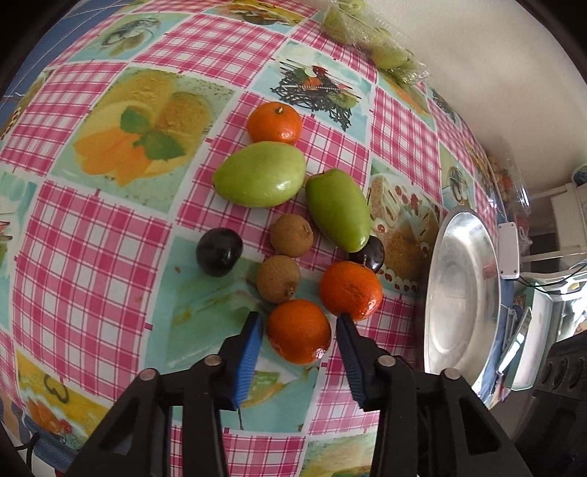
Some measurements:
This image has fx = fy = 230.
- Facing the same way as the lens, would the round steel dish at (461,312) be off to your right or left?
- Right
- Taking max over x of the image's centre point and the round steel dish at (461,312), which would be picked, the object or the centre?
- The object
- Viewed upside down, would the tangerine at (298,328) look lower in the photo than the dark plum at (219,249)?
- No
